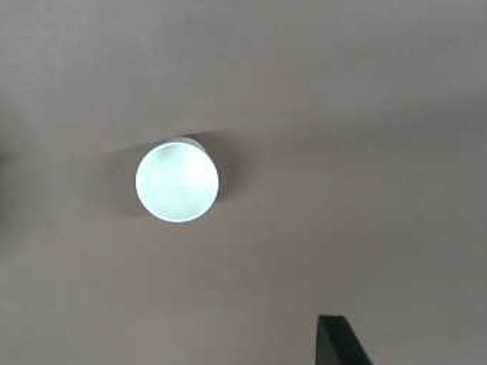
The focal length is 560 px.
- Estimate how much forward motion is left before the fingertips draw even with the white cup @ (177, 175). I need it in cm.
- 37 centimeters more.
